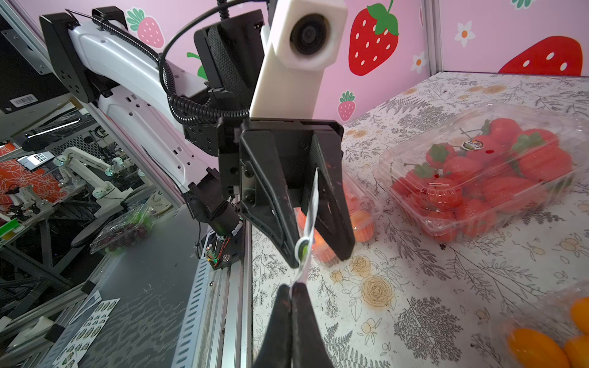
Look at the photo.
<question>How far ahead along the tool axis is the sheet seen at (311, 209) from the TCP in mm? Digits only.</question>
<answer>48</answer>
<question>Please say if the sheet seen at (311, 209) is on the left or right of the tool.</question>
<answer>right</answer>
